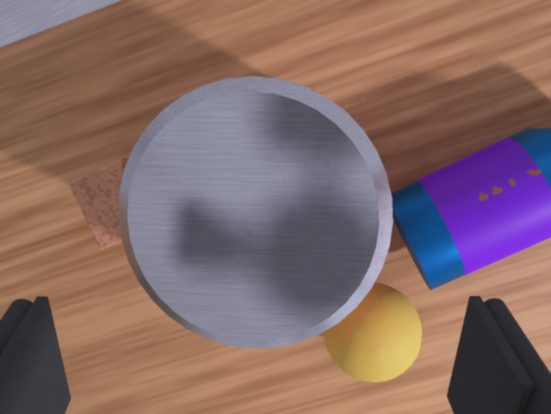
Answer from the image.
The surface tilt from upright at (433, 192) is 36 degrees.
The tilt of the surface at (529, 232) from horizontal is 30 degrees.
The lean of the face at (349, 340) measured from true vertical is 56 degrees.
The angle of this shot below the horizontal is 80 degrees.
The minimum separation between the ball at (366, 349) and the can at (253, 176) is 0.8in.
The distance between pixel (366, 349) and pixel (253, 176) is 4.3in.
